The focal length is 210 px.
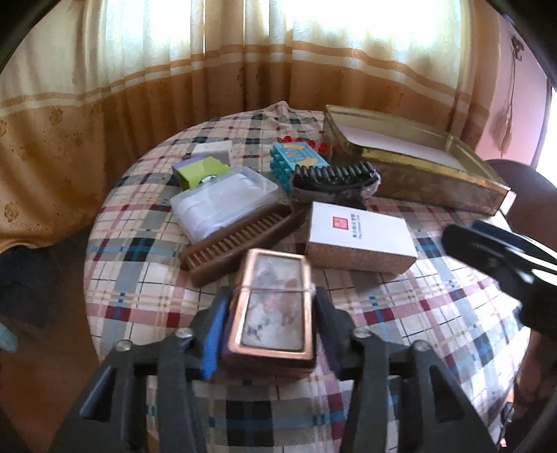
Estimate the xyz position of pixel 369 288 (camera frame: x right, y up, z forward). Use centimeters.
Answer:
(6.6, -3.3, 13.1)

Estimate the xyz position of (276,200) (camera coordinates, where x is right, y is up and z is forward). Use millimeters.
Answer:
(3, 31, 172)

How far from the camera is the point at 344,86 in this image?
1.573 ft

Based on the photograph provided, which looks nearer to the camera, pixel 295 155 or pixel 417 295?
pixel 417 295

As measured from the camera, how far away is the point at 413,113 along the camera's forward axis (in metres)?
0.468

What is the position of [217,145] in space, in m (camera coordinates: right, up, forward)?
(-0.067, 0.115, 0.239)

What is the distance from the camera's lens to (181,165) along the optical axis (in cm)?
20.8

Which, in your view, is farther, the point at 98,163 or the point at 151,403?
the point at 98,163

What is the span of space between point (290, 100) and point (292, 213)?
576 millimetres

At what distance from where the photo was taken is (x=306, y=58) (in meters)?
0.453

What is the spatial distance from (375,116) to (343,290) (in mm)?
339

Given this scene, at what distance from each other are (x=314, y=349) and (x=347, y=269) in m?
0.073

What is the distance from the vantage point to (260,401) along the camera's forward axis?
0.078 m

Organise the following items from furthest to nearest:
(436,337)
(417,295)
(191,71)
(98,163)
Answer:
(98,163) > (191,71) > (417,295) > (436,337)

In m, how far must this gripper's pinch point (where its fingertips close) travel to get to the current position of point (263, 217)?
0.059

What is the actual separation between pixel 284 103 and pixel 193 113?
49.2cm

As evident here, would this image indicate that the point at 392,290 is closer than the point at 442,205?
Yes

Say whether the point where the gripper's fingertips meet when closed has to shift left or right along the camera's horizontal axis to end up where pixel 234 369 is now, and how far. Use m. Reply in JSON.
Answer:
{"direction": "left", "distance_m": 0.018}

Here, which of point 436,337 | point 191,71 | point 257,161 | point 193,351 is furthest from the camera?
point 191,71

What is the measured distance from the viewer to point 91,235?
0.149 metres

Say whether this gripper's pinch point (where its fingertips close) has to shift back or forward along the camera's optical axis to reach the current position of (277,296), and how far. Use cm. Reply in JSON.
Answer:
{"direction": "back", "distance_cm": 2.5}

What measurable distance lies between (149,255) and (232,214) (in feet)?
0.229

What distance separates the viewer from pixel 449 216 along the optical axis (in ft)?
0.625

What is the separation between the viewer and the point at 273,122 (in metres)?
0.343

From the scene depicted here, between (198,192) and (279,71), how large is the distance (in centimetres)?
59.5

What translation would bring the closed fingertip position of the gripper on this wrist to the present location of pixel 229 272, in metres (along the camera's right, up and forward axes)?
(-0.028, 0.013, 0.005)

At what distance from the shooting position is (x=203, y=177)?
0.570ft
